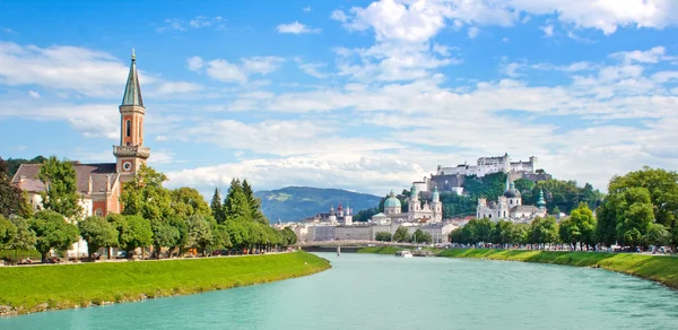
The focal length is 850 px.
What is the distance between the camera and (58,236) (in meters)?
52.8

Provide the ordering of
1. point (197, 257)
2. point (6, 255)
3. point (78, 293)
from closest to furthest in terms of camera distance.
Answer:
point (78, 293), point (6, 255), point (197, 257)

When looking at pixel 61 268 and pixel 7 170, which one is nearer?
pixel 61 268

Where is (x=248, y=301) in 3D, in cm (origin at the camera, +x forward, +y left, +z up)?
(5231, 563, -842)

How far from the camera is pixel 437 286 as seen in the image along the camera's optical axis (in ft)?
218

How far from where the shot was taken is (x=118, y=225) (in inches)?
2368

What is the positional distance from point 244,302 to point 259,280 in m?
15.8

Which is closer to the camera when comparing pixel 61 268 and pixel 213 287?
pixel 61 268

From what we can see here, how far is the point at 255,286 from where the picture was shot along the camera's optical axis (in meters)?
64.2

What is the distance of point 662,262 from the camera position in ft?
230

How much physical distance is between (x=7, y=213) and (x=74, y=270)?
380 inches

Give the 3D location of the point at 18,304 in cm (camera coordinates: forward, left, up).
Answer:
(4162, 1576, -687)

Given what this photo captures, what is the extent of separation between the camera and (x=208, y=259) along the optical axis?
224 feet

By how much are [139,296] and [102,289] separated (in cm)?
265

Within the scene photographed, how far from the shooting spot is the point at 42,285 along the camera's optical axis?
45.1 m

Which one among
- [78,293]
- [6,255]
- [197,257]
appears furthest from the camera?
[197,257]

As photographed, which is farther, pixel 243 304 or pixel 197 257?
pixel 197 257

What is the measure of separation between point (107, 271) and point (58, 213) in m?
8.53

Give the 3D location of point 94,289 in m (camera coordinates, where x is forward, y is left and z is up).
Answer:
(47.75, 13.81, -7.05)

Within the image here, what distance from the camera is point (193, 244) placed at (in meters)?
71.7

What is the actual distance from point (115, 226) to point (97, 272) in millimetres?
9307

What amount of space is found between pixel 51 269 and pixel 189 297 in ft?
29.5

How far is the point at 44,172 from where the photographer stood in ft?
204
